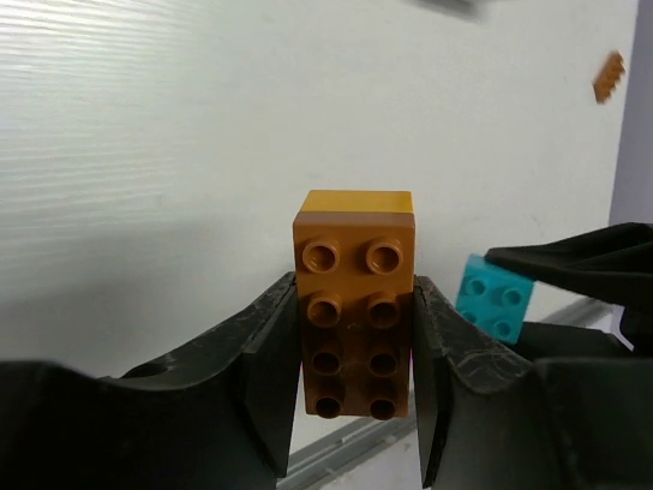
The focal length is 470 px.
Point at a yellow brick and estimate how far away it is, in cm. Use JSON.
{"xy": [357, 199], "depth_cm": 14.2}
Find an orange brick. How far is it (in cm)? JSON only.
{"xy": [357, 302], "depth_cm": 13.2}
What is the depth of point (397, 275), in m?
0.129
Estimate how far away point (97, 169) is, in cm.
23.0
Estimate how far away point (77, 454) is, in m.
0.041
